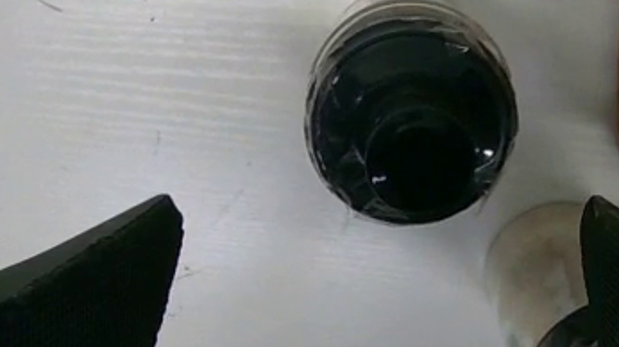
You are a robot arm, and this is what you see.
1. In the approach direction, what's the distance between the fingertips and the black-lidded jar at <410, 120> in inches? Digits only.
0.9
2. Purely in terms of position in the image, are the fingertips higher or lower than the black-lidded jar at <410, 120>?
lower
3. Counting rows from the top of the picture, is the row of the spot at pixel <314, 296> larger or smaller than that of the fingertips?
larger
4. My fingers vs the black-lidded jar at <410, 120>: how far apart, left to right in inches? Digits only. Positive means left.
-0.3
